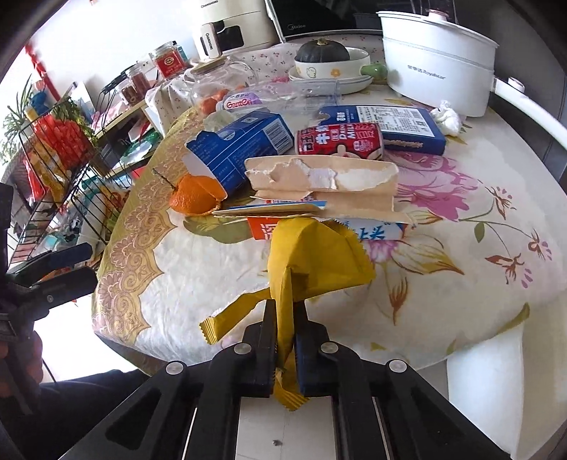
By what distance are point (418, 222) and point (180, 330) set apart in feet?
0.761

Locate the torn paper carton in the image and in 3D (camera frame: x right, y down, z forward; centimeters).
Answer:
(319,190), at (2.6, -2.8, 15.4)

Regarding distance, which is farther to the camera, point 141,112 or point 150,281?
point 141,112

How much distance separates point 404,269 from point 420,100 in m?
0.315

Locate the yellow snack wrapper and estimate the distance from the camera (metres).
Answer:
(315, 255), 0.109 metres

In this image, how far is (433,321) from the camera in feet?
0.396

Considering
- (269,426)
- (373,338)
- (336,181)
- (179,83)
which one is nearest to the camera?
(373,338)

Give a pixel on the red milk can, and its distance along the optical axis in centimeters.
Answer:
(338, 139), 19.3 centimeters

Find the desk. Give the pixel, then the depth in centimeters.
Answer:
[463,248], 14.3 centimeters

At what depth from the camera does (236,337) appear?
0.494ft

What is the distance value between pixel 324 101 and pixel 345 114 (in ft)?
0.197

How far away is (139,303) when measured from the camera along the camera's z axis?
19.3 centimetres

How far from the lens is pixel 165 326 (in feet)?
0.558

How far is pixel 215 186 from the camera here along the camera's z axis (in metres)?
0.225

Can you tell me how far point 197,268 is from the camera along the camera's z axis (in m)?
0.200

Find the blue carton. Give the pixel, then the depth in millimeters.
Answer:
(244, 148), 226 millimeters

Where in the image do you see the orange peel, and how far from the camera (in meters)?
[194, 194], 0.225 meters

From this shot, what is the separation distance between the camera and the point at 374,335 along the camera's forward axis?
130 mm

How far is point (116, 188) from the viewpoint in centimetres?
43.3

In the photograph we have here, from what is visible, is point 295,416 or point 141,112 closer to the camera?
point 295,416

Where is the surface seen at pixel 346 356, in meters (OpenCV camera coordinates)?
(0.023, 0.046, 0.069)

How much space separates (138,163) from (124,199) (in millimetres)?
431

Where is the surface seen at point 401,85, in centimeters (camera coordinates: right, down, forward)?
(20.4, -26.2, 28.7)
